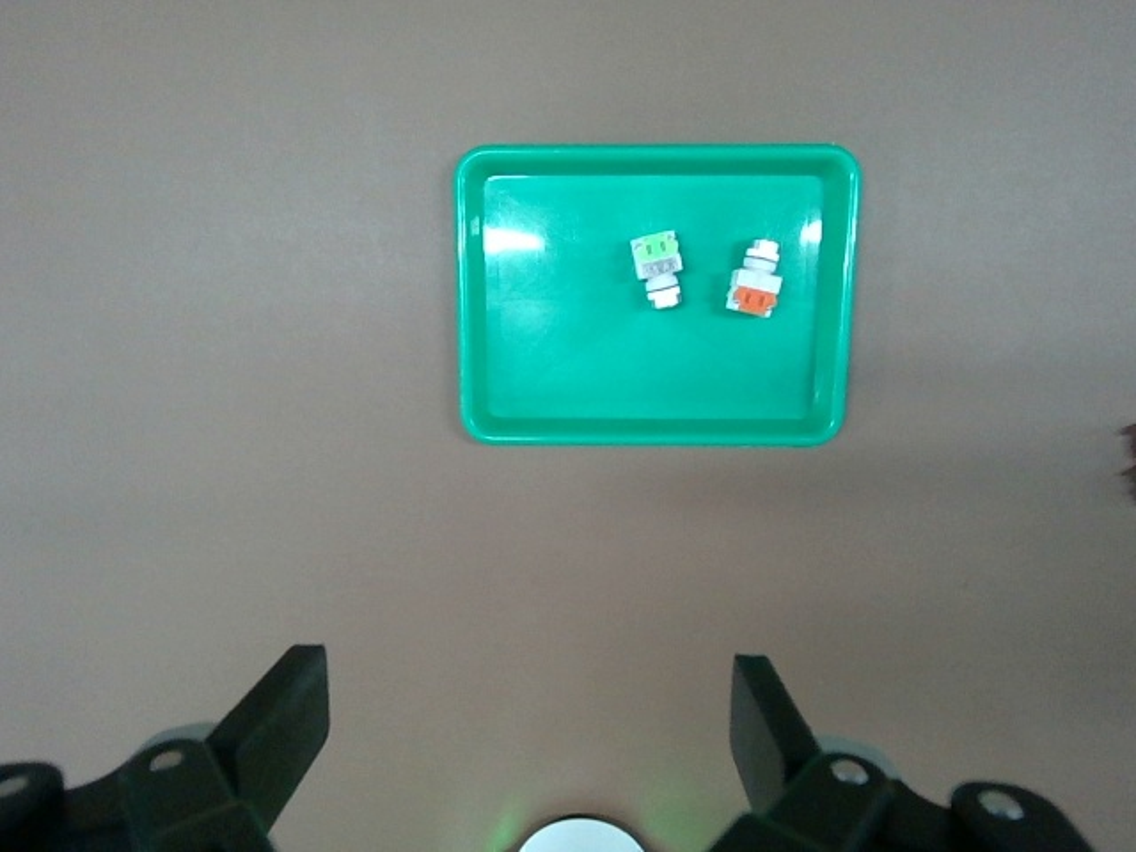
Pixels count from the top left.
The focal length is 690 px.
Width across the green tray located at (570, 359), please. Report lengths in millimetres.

Approx. 336mm

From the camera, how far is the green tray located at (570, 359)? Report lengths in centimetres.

Approx. 62.3cm

